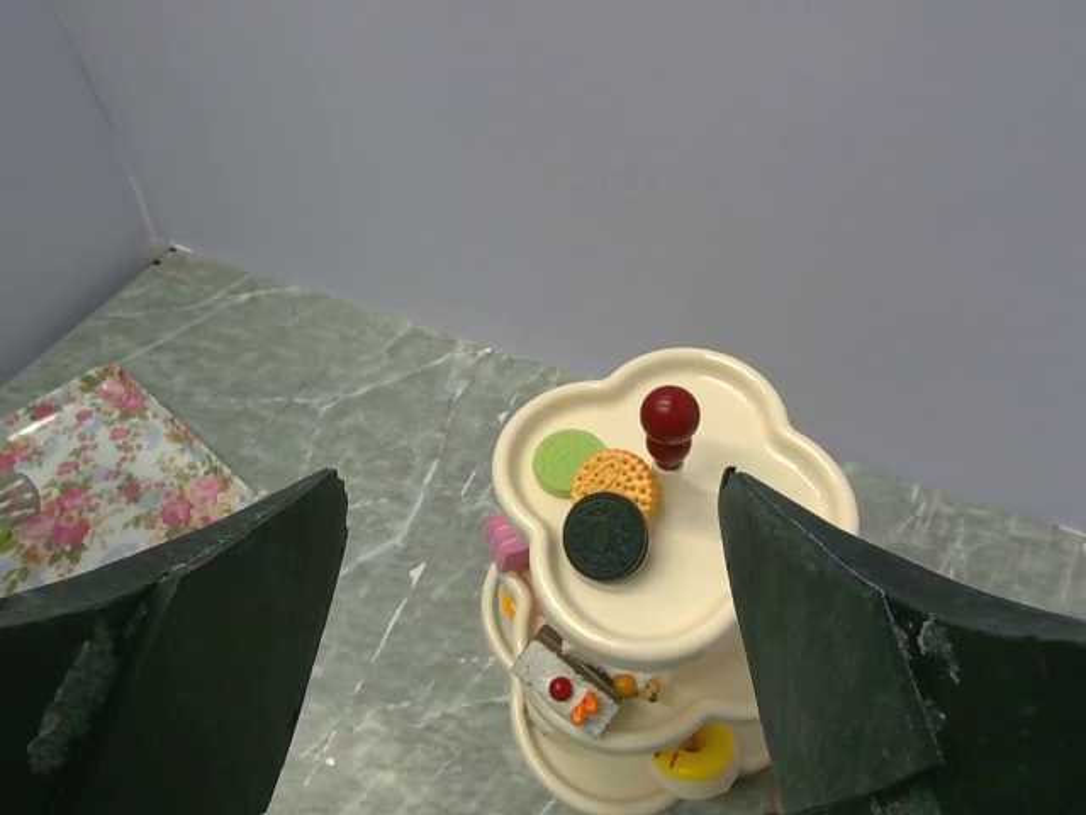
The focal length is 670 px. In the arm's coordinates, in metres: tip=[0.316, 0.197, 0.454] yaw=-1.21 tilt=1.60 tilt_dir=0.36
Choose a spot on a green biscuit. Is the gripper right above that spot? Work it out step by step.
Green biscuit: pixel (564, 450)
Spot straight below the gripper: below the image
Error right in the image: about 0.016 m
Error up in the image: about 0.158 m
Image right, in the arm's axes = (cos(yaw), sin(yaw)) = (cos(-1.21), sin(-1.21)) = (0.353, -0.936)
Image up, in the arm's axes = (-sin(yaw), cos(yaw)) = (0.936, 0.353)
Move = error right * image right + error up * image up = 0.016 * (0.353, -0.936) + 0.158 * (0.936, 0.353) = (0.154, 0.041) m
New position = tip + move = (0.316, 0.197) + (0.154, 0.041) = (0.470, 0.238) m
Distance to move = sqrt(0.154^2 + 0.041^2) = 0.159 m
Lined up (within 0.02 m)? 0.159 >= 0.02, so no
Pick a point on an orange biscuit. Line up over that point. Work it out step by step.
Orange biscuit: pixel (613, 471)
Spot straight below the gripper: below the image
Error right in the image: about 0.041 m
Error up in the image: about 0.129 m
Image right, in the arm's axes = (cos(yaw), sin(yaw)) = (cos(-1.21), sin(-1.21)) = (0.353, -0.936)
Image up, in the arm's axes = (-sin(yaw), cos(yaw)) = (0.936, 0.353)
Move = error right * image right + error up * image up = 0.041 * (0.353, -0.936) + 0.129 * (0.936, 0.353) = (0.135, 0.007) m
New position = tip + move = (0.316, 0.197) + (0.135, 0.007) = (0.451, 0.204) m
Distance to move = sqrt(0.135^2 + 0.007^2) = 0.135 m
Lined up before moving (within 0.02 m)? 0.135 >= 0.02, so no
